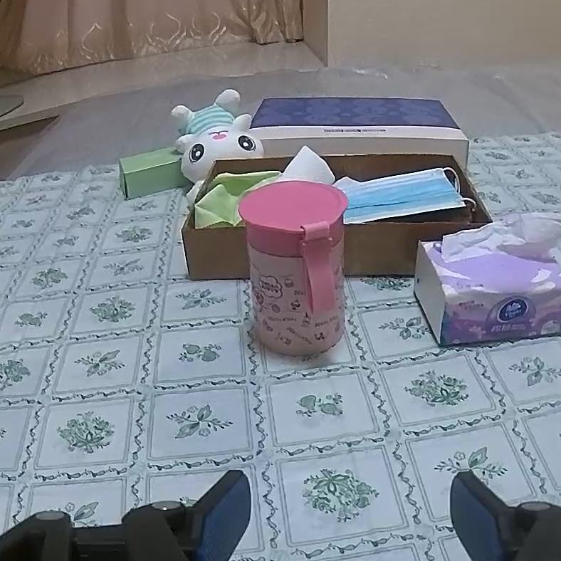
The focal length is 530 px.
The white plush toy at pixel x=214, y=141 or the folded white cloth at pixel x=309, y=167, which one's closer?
the folded white cloth
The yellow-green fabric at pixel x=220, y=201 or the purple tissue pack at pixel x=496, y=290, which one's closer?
the purple tissue pack
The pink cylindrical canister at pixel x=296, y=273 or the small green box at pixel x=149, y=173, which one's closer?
the pink cylindrical canister
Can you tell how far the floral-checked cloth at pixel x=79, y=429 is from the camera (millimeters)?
407 millimeters
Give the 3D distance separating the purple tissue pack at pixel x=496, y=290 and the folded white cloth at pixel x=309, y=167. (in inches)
11.0 inches
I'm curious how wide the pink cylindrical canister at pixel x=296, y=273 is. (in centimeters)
8.2 centimeters
